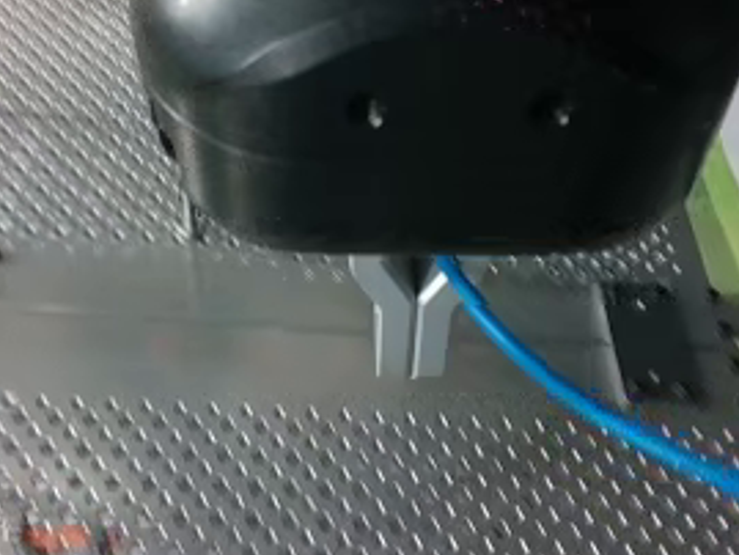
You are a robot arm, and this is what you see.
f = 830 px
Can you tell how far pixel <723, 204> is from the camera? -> roughly 672 millimetres
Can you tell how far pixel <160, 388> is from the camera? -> roughly 504 millimetres
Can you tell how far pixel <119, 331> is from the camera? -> roughly 529 millimetres
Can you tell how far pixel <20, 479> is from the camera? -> roughly 456 millimetres
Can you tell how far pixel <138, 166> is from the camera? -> roughly 630 millimetres
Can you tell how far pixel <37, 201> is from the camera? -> roughly 595 millimetres
